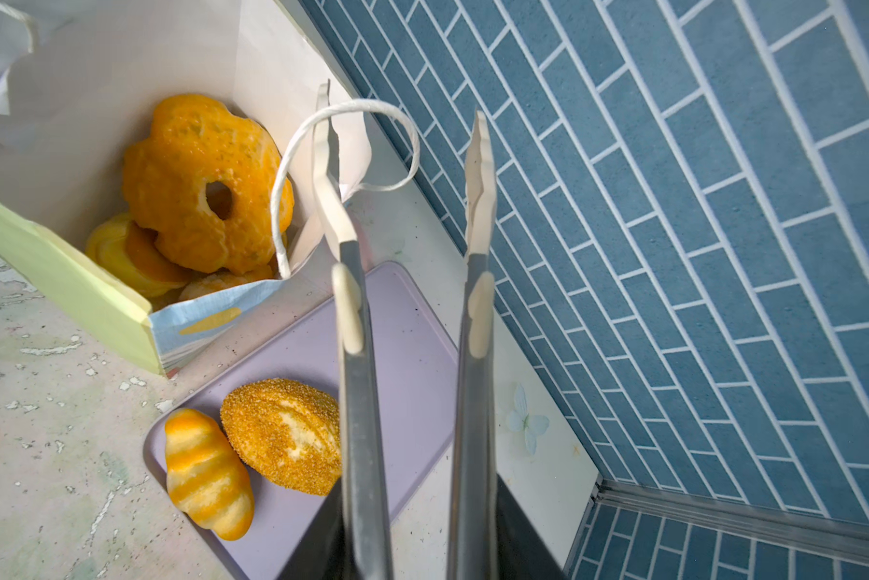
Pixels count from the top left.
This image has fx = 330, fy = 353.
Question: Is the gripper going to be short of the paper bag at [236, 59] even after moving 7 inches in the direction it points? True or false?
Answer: True

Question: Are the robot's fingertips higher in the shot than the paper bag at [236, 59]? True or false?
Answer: False

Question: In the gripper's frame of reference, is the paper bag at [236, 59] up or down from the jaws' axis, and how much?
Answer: 5.2 inches up

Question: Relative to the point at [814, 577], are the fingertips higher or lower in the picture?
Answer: Higher

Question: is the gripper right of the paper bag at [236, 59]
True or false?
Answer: True

